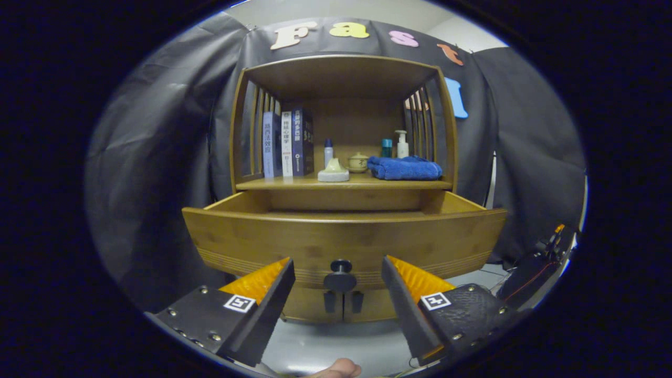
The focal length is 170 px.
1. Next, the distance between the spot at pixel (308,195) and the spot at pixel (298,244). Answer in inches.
about 11.9 inches
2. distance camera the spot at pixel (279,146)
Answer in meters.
about 0.531 meters
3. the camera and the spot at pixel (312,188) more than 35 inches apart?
no
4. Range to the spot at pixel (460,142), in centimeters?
about 70.9 centimeters
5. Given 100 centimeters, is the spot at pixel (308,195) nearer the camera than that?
yes
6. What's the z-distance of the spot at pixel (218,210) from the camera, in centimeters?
about 26.5 centimeters
